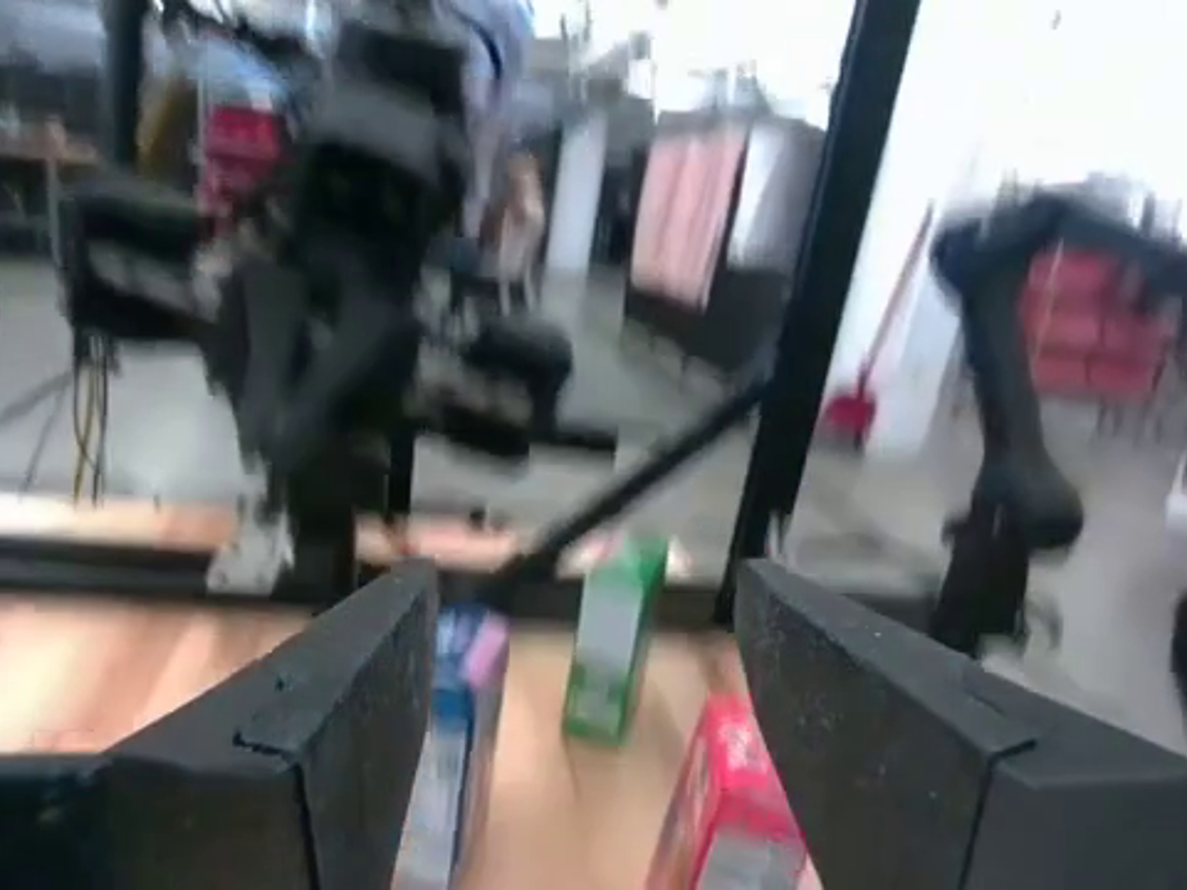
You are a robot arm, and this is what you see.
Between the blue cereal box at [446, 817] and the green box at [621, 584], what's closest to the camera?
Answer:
the blue cereal box
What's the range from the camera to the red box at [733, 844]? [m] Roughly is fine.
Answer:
0.32 metres
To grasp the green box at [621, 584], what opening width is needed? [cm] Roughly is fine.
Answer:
5 centimetres
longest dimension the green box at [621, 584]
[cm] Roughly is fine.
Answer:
14 centimetres
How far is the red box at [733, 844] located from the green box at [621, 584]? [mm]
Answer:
197 millimetres
